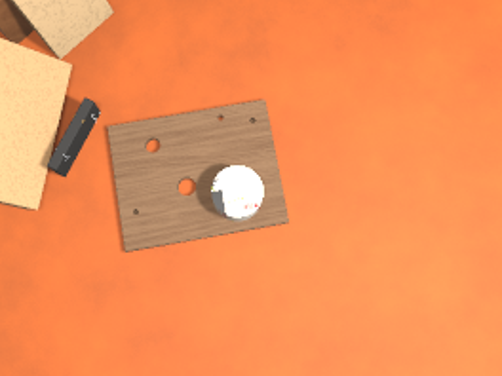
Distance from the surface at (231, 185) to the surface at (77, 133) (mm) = 143
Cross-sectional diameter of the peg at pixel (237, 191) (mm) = 45
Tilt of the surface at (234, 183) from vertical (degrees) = 90
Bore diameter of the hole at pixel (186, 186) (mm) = 17
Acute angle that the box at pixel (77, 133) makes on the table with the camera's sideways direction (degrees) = 64
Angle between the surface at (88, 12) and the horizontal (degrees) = 74
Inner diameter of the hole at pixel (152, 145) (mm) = 14
